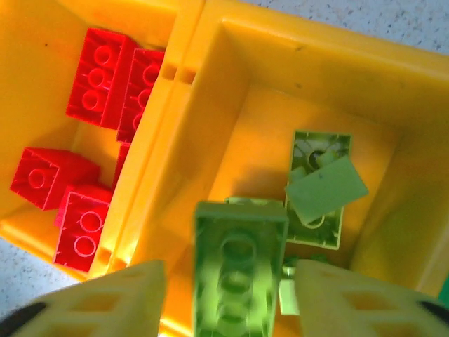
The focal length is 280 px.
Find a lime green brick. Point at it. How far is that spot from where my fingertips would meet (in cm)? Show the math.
Where the fingertips would meet: at (229, 273), depth ~ 9.3 cm
Lime green brick: at (238, 267), depth ~ 9.5 cm
Forward = object depth - fingertip depth = 9.5 - 9.3 = 0.2 cm
Right of the fingertips ~ 0.3 cm
Down from the fingertips ~ -0.1 cm
Straight-line distance = sqrt(forward**2 + right**2 + down**2) = sqrt(0.2**2 + 0.3**2 + (-0.1)**2) = 0.4 cm
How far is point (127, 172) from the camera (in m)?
0.122
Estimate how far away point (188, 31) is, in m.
0.115
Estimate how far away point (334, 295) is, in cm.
6.6
